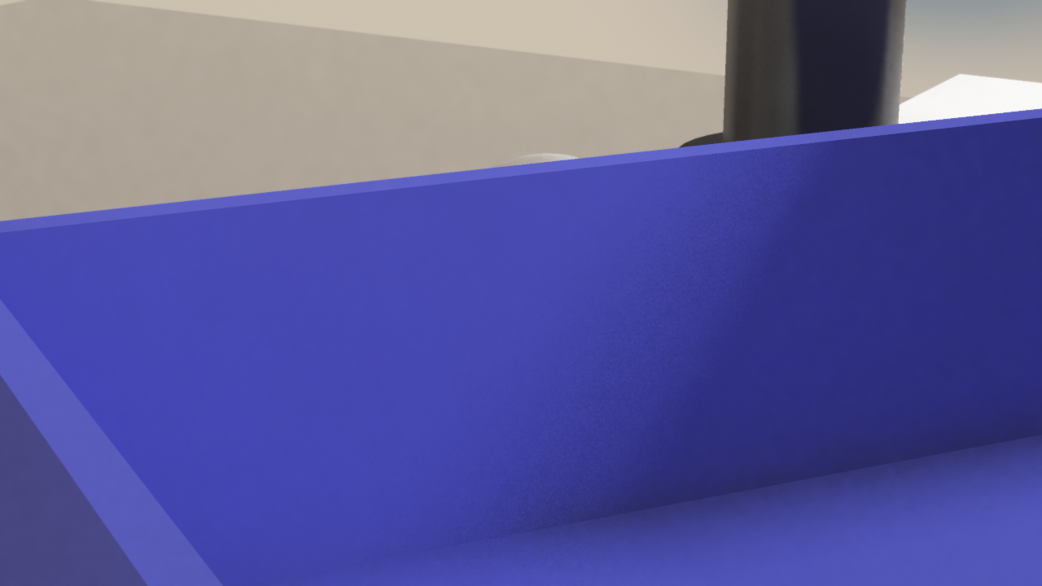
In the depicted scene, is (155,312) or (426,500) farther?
(426,500)

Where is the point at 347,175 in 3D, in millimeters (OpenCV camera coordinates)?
(-362, -245, 4345)

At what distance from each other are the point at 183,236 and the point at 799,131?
8.94 inches

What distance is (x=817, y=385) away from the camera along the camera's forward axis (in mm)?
428

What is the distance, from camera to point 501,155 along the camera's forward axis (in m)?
4.525

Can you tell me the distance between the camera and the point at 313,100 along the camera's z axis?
16.543 ft

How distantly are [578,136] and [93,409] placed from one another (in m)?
4.360

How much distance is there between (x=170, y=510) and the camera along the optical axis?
37.3 centimetres

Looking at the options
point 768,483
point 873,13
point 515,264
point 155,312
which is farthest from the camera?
point 873,13

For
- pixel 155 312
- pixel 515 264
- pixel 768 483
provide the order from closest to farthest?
pixel 155 312
pixel 515 264
pixel 768 483

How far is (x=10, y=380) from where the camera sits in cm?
27.7

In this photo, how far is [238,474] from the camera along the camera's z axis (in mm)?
377

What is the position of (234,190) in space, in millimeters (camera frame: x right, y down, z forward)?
(-582, -209, 4224)

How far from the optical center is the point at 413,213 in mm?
377

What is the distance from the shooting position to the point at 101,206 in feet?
13.442

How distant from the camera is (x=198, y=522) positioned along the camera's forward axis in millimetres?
376

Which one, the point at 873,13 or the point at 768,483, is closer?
the point at 768,483

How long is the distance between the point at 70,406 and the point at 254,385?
10.6 cm

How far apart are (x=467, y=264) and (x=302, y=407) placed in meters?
0.040

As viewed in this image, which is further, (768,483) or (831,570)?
(768,483)

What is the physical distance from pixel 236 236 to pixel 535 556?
86mm

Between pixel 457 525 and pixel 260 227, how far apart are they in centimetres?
7.4

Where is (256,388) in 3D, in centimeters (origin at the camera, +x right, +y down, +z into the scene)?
(-4.7, 1.7, 37.3)
